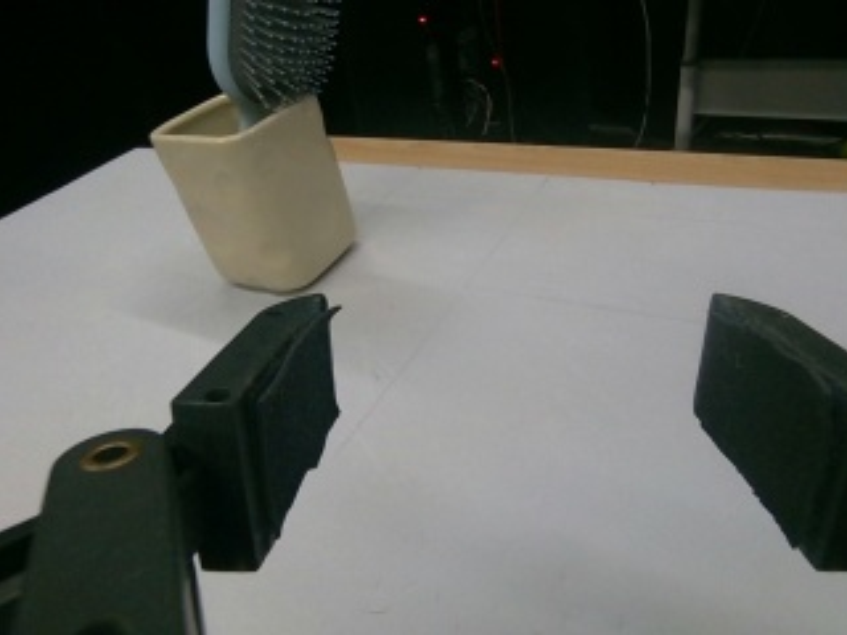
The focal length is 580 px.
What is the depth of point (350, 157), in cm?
59.9
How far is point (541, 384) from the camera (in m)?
0.28
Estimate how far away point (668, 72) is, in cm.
158.8
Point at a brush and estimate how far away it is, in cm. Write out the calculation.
Position in the image: (271, 35)
Edge pixels: (210, 64), (329, 64)
Size in pixels = 329 - 210 = 119 px
Actual size ≈ 6.7 cm
Distance = focal length × actual size / size in pixels = 580 × 6.7 / 119 = 32.7 cm
